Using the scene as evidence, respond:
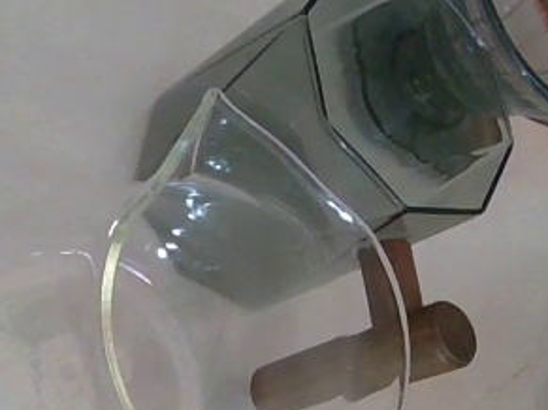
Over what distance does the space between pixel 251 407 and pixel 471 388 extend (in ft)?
0.401

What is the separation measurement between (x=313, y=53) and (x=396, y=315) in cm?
7.3

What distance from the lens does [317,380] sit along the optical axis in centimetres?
22.5

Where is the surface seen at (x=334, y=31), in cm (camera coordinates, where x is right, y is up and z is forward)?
(1.7, 4.9, 22.2)

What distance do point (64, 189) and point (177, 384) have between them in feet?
0.256

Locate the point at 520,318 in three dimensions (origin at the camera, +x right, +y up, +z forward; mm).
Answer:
(121, -57, 376)

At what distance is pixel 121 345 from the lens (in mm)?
243

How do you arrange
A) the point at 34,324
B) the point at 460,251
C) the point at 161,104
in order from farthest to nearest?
the point at 460,251, the point at 161,104, the point at 34,324

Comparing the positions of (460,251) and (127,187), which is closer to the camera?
(127,187)

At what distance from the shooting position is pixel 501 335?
0.363 meters

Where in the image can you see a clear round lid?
(17, 399)

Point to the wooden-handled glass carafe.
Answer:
(253, 326)

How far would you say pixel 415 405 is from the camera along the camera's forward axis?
1.035ft

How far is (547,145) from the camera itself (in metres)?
0.436

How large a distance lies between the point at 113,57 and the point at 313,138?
0.115 metres

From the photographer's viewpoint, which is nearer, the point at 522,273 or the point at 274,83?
the point at 274,83

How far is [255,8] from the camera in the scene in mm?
333

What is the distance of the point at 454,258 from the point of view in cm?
36.0

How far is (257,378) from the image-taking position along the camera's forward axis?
25.2 cm
